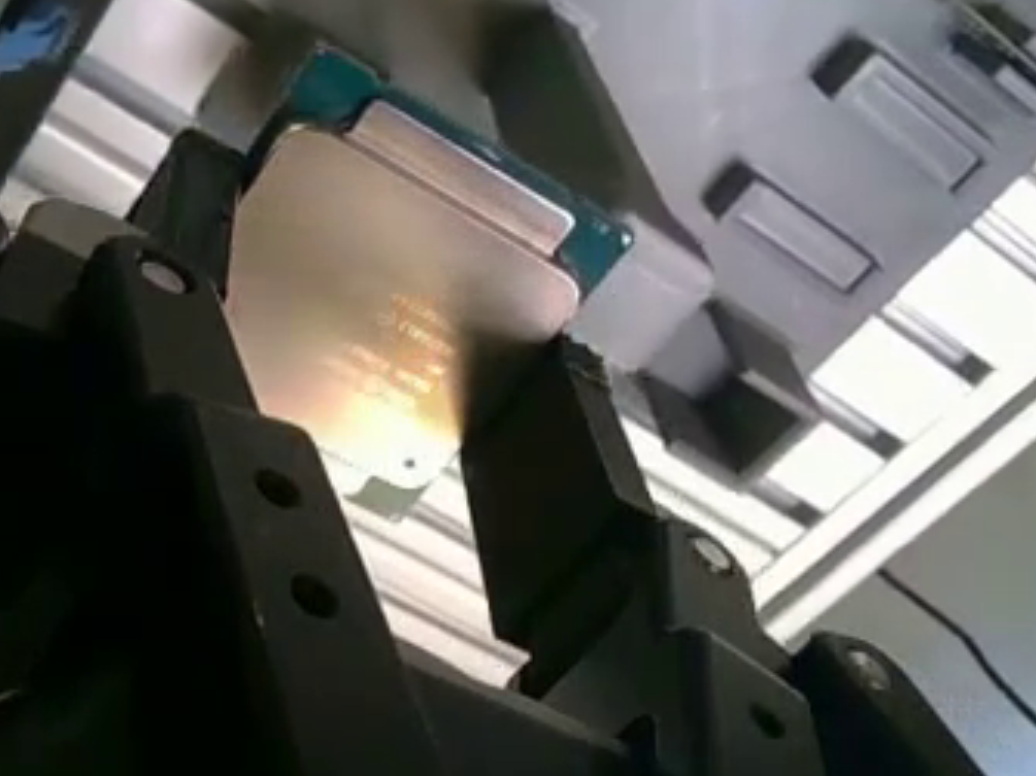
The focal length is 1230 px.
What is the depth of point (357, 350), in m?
0.148
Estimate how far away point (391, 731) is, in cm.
7.1
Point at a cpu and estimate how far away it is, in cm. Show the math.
Pixel: (403, 270)
Edges: (276, 391), (477, 140)
Size in the image = √((477 − 276)² + (391 − 140)²) = 322 px
Actual size ≈ 3.9 cm
Distance from the camera = focal length × actual size / size in the image = 1230 × 3.9 / 322 = 14.9 cm
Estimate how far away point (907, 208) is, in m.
0.378
